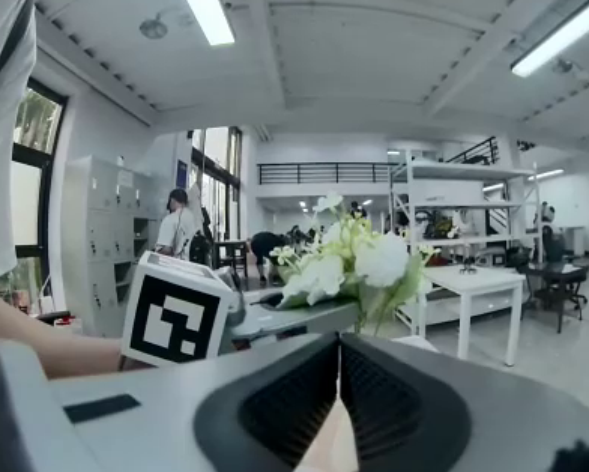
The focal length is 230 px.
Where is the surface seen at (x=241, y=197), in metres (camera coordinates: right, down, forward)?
(-1.156, -0.810, 4.886)

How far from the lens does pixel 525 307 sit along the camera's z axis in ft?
6.681

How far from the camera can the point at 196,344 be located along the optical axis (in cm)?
15.1

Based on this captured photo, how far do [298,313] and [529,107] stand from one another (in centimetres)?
423.1

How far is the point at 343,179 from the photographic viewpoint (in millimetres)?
4566

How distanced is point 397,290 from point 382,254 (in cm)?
8.8

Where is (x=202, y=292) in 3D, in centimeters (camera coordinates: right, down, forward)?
(-6.5, 3.9, 15.7)

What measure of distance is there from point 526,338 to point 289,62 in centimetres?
382.8

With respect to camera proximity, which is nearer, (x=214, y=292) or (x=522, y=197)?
(x=214, y=292)

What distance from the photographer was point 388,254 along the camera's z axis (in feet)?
0.619

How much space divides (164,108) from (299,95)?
196.4 cm

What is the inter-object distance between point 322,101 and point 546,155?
4999mm

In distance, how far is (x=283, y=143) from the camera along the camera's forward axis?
184.22 inches

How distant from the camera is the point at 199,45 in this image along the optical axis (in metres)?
1.749

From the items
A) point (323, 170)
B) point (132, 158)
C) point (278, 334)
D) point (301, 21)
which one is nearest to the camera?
point (278, 334)

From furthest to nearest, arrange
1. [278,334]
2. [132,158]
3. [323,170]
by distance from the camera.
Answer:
[323,170]
[132,158]
[278,334]

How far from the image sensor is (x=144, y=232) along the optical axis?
2460mm

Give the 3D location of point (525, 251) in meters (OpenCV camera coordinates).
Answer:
(2.940, 0.259, 2.021)

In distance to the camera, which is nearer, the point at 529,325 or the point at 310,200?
the point at 529,325

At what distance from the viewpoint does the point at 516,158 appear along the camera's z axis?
2362mm

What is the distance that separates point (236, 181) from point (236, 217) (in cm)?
77.8

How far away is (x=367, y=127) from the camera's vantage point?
2.995 m

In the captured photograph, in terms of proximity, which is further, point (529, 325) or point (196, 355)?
point (529, 325)
